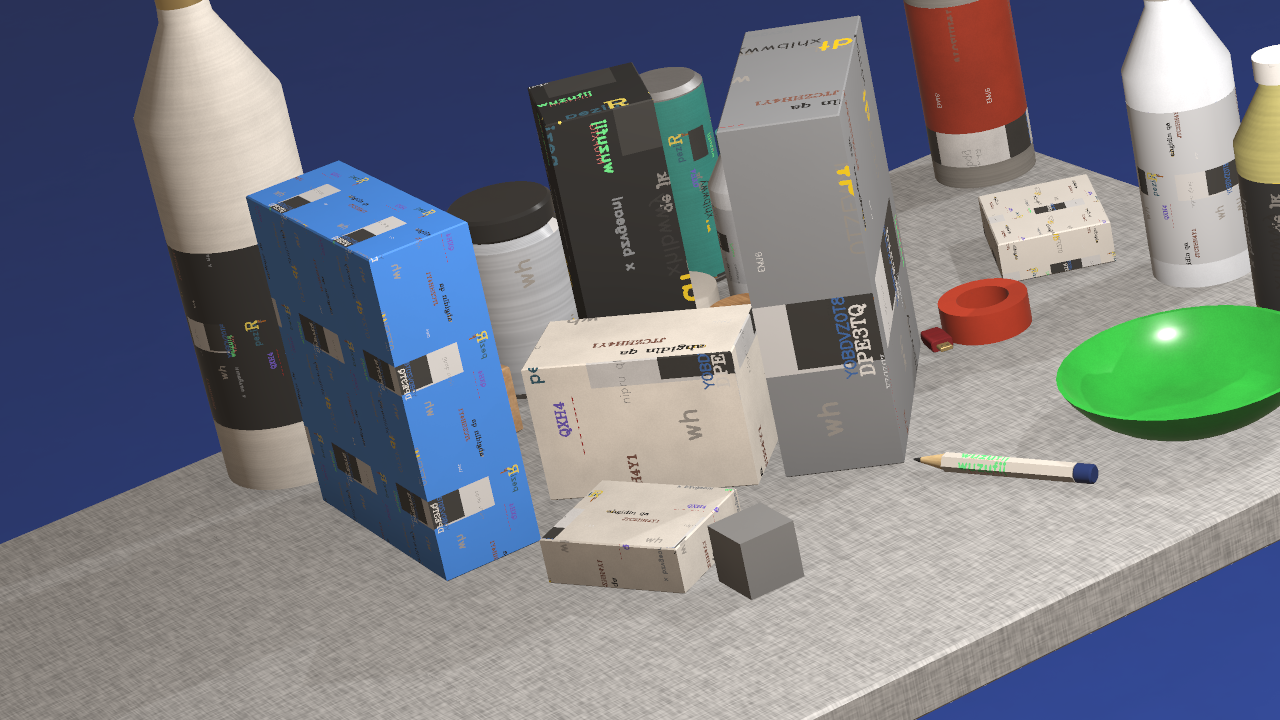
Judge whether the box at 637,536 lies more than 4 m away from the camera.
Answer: No
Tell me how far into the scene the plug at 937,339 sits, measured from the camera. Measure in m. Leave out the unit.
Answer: 2.30
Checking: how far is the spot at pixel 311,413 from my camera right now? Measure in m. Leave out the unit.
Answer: 2.24
